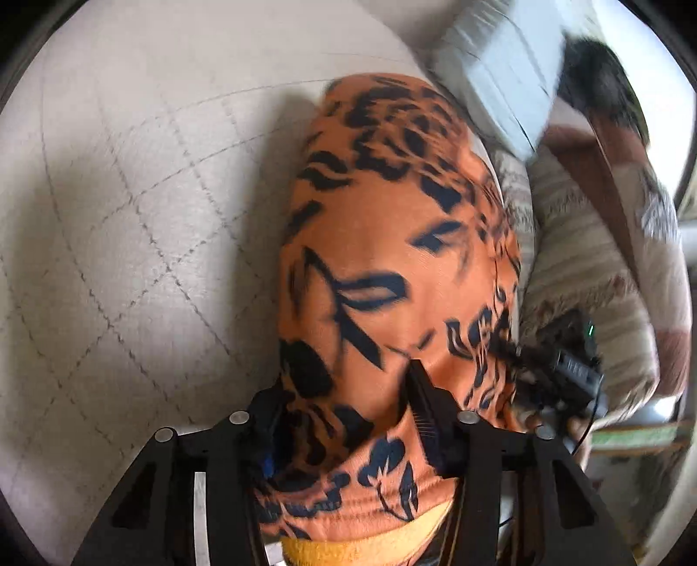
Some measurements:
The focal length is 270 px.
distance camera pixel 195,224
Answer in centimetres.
roughly 9.9 centimetres
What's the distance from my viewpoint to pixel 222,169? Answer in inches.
roughly 4.2 inches
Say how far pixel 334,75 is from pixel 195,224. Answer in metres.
roughly 0.175 metres
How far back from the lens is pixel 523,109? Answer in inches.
roughly 11.8 inches
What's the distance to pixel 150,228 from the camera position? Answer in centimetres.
roughly 8.5 centimetres
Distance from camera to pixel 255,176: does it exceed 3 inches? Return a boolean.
true
